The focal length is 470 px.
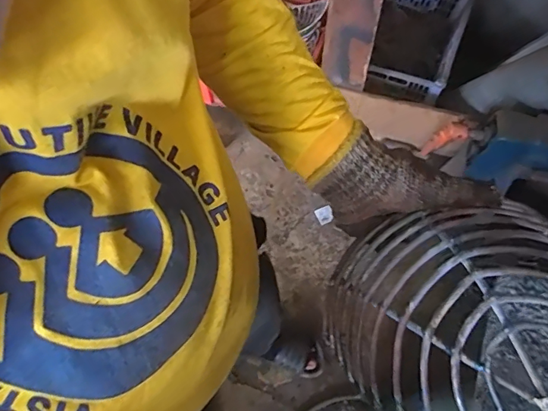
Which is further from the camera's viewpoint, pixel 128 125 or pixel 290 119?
pixel 290 119

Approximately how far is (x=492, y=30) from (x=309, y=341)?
1.21 m

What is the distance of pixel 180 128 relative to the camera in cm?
28.6

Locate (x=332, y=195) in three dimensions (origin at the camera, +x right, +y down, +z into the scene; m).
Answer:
(0.053, -0.009, 0.419)

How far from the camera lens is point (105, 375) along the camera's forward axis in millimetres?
250

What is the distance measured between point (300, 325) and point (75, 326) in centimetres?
104.9

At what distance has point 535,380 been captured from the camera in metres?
0.29

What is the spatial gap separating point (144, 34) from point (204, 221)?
115 mm

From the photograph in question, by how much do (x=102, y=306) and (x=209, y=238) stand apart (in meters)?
0.07

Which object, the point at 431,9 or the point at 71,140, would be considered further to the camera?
the point at 431,9

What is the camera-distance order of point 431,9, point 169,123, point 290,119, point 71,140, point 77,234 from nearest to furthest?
point 71,140
point 77,234
point 169,123
point 290,119
point 431,9

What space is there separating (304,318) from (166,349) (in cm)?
101.7

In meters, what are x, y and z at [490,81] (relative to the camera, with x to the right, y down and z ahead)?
(0.558, -0.320, 1.168)

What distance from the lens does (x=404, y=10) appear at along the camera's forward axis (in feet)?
5.03

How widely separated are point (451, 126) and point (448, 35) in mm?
465

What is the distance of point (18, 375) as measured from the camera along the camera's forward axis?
0.24 meters

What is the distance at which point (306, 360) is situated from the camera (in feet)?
3.84

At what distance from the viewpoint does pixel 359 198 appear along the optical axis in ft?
1.33

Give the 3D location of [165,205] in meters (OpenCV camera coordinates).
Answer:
(-0.060, 0.000, 0.262)

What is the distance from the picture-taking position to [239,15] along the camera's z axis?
14.63 inches

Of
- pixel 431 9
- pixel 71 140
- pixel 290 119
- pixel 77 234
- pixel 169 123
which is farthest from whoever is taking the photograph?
pixel 431 9

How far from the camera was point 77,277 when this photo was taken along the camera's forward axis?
0.24 m
